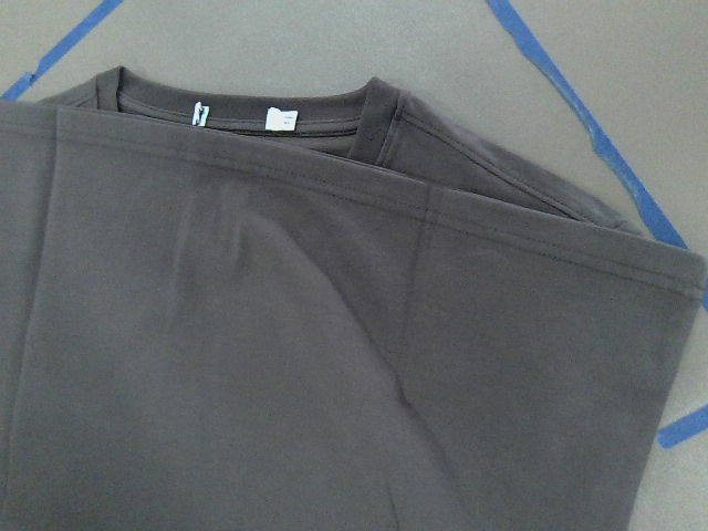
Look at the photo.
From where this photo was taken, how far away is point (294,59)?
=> Approximately 12.1 inches.
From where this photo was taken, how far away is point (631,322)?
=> Approximately 10.5 inches.
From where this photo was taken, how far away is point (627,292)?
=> Approximately 10.5 inches.
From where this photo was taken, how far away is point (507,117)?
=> Approximately 11.0 inches.
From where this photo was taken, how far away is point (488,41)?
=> Approximately 11.0 inches.
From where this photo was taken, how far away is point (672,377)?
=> Approximately 10.2 inches.
